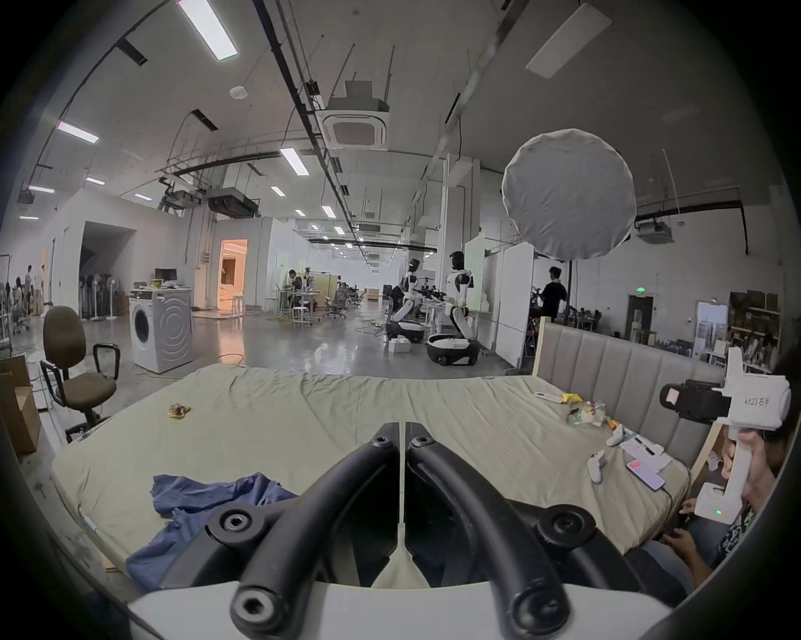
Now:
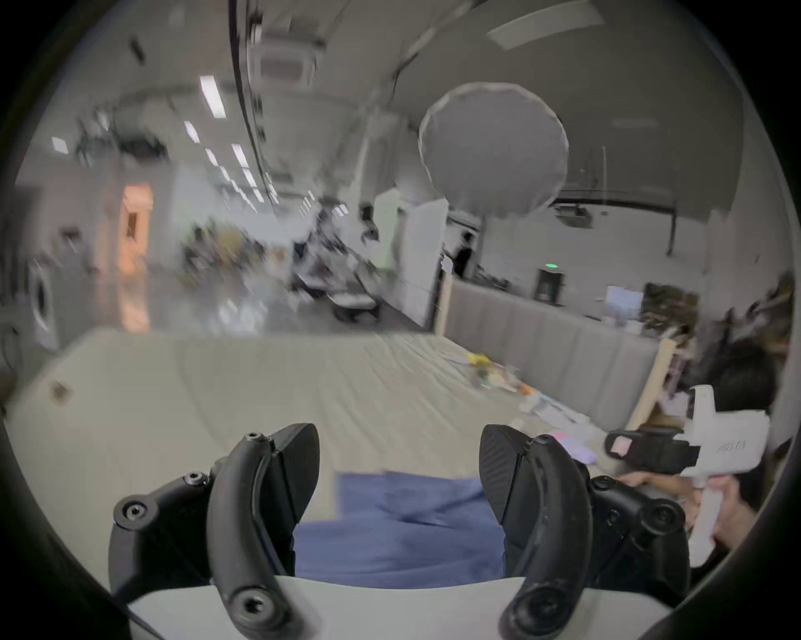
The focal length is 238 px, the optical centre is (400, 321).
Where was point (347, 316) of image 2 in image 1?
[442, 357]
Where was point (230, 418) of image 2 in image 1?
[358, 444]
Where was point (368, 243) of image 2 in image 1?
[461, 287]
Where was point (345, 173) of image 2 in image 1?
[430, 220]
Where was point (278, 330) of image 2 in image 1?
[378, 371]
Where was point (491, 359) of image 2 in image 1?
[582, 397]
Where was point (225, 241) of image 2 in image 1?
[320, 287]
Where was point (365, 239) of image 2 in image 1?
[459, 284]
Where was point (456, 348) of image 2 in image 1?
[550, 388]
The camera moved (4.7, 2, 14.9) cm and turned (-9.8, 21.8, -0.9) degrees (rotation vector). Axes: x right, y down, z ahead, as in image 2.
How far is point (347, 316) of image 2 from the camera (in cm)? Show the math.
Same point in image 1: (442, 357)
Lens distortion: small
Without the rotation = (442, 357) rotated by (9.8, -21.8, 0.9) degrees = (350, 316)
Shift in x = 350 - 347 = 3 px, too small to triangulate
Depth by eye ≈ 297.6 cm
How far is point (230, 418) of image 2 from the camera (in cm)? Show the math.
Same point in image 1: (358, 444)
Lens distortion: too large to triangulate
Depth by eye ≈ 46.4 cm
